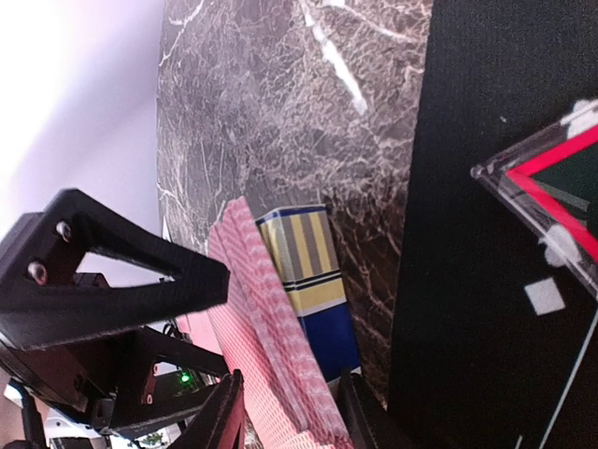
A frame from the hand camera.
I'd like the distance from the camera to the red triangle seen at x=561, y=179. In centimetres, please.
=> I'd say 4.0 centimetres.
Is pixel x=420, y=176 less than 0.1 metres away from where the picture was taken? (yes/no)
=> Yes
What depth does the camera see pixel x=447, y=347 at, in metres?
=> Maybe 0.070 metres.
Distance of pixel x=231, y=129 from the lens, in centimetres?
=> About 17.0 centimetres from the camera.
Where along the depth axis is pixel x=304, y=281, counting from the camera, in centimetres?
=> Estimated at 9.8 centimetres.
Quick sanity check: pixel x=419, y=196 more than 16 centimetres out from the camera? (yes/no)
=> No
